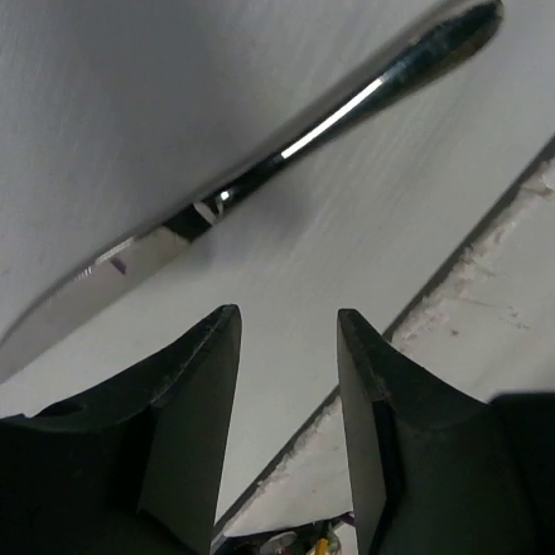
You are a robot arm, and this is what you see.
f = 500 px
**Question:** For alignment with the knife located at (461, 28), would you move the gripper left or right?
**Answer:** Right.

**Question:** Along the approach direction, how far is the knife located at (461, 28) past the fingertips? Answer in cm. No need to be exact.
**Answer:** 5 cm.

